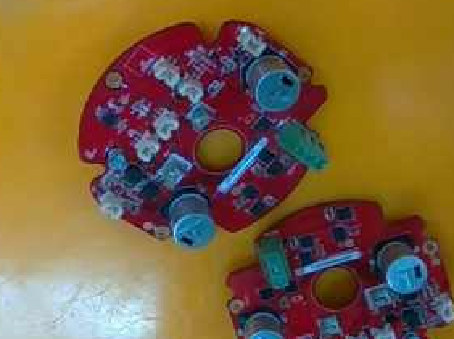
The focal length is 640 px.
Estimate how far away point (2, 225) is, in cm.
25.8
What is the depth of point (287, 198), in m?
0.259
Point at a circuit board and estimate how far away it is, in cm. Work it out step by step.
Position in the image: (375, 291)
Edge pixels: (235, 328), (442, 268)
Size in pixels = sqrt((442 - 235)^2 + (328 - 268)^2) = 216 px
Physical size: about 9.0 cm
Depth = focal length * physical size / size in pixels = 640 * 9.0 / 216 = 26.7 cm
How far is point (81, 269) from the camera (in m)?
0.266
